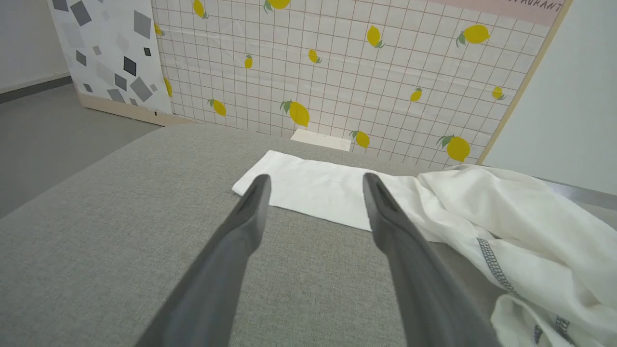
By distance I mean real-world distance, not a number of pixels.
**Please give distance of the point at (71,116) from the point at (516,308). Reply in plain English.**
About 1.693 m, straight-line.

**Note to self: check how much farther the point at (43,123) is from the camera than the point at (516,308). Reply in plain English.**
I'd say 0.892 m.

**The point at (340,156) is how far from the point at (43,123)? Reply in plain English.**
1.493 m

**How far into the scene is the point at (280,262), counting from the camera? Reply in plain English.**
About 0.202 m.

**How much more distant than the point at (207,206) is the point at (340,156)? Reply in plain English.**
My estimate is 0.133 m.

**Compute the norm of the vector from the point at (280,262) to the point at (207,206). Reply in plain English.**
Estimated: 0.104 m.

